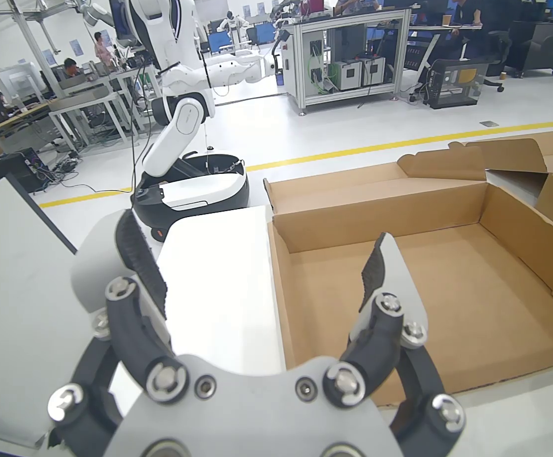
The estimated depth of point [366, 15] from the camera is 2.4 metres.
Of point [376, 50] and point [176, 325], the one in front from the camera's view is point [176, 325].
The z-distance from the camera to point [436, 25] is 2.3 metres.
